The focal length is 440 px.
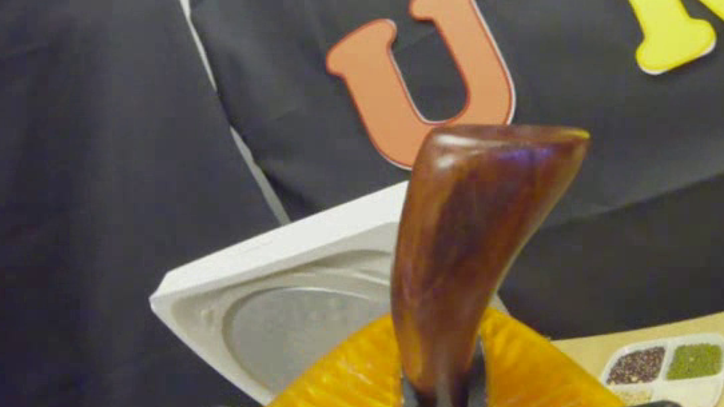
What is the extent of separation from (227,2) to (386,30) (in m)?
0.387

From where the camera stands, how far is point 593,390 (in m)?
0.087

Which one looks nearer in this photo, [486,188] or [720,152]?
[486,188]

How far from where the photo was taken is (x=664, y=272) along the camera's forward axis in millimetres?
511

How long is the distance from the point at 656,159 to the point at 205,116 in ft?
2.454

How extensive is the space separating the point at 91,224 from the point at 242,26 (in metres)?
0.644

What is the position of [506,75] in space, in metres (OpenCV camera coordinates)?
(0.199, -0.199, 0.542)

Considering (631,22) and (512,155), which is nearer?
(512,155)

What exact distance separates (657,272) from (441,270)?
1.999 feet

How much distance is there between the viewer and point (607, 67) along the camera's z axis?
47.2 cm

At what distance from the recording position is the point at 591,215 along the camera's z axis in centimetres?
54.2

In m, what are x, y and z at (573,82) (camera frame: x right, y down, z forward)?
(0.283, -0.180, 0.501)

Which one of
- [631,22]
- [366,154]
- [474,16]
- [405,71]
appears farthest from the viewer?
[366,154]

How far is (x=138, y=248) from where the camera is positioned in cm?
85.5

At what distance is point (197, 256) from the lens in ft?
2.655

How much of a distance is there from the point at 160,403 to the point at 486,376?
1049mm

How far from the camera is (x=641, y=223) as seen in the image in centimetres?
50.8

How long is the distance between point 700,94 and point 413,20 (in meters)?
0.431

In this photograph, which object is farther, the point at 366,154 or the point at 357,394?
the point at 366,154

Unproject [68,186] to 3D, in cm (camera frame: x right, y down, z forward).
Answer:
(-75.6, -0.9, 90.5)

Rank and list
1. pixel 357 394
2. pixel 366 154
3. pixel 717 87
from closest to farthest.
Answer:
pixel 357 394 → pixel 717 87 → pixel 366 154

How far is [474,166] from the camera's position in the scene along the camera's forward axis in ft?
0.234

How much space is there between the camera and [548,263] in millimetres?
584
